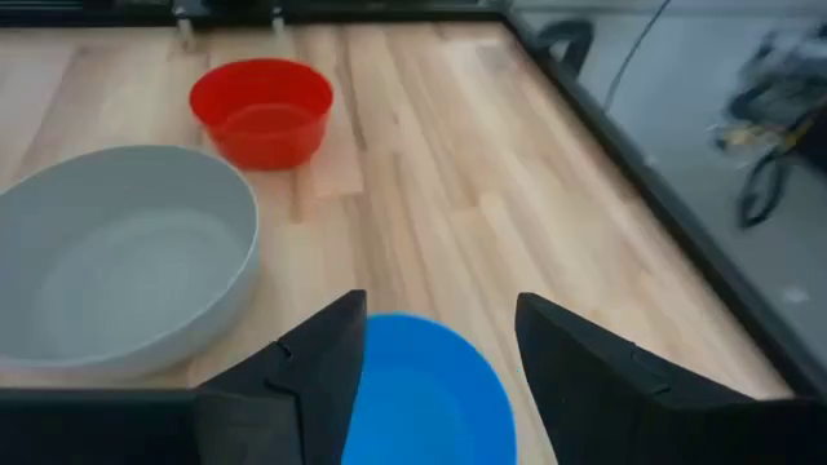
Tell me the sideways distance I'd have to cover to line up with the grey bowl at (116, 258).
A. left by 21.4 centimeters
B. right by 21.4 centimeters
A
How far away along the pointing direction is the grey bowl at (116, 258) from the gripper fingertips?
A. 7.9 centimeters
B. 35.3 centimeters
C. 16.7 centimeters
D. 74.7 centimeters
C
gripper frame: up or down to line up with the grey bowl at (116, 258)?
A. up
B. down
B
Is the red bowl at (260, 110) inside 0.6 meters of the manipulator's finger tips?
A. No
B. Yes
B
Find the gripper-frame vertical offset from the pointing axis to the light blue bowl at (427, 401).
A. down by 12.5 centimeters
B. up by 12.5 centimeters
A
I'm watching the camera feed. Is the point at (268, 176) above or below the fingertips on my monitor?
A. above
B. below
A
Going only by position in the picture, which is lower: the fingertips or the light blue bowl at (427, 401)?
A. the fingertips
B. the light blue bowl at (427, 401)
B
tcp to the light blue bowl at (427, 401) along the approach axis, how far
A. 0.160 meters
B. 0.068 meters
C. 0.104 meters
C
